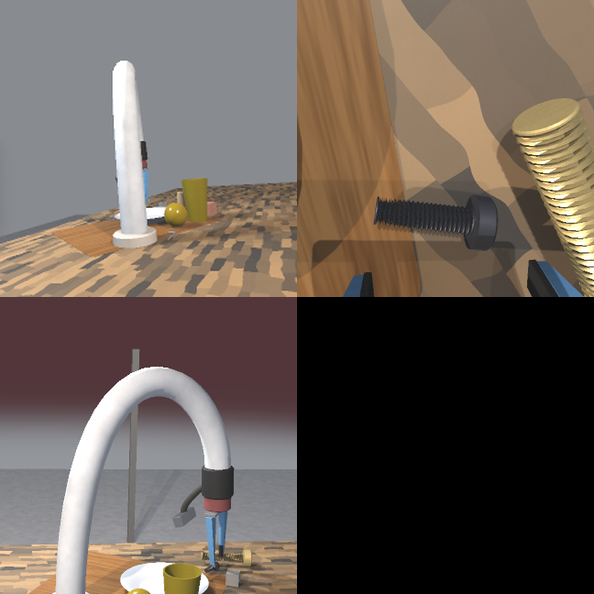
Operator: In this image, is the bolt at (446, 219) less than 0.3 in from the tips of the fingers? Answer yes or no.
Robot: No.
